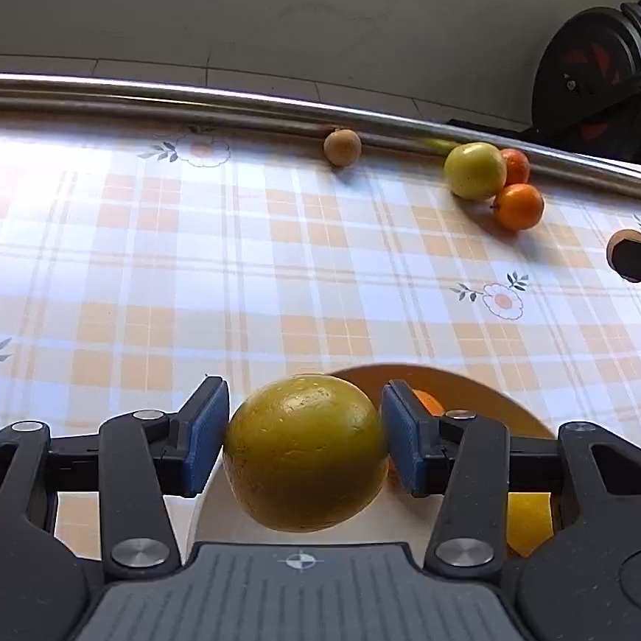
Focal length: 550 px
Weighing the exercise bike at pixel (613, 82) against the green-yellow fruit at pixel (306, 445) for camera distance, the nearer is the green-yellow fruit.
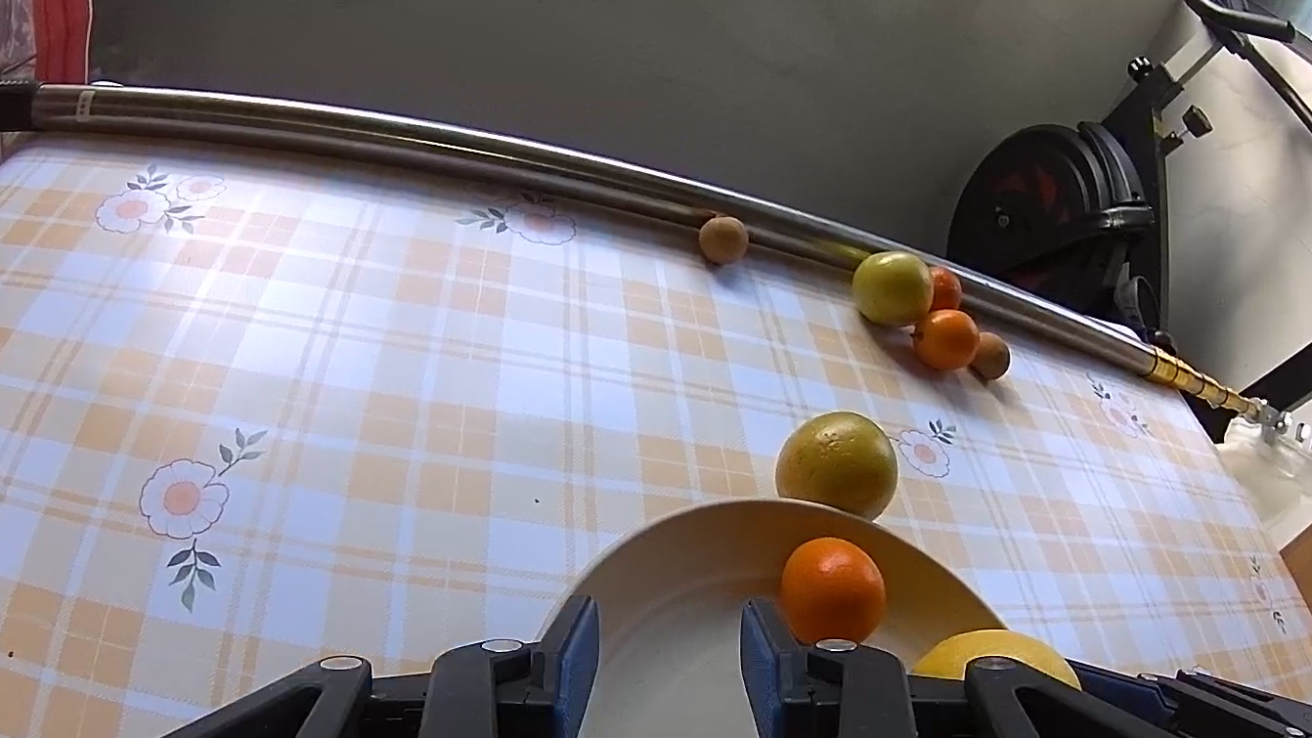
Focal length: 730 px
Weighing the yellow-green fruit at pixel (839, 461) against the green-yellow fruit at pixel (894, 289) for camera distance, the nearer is the yellow-green fruit.
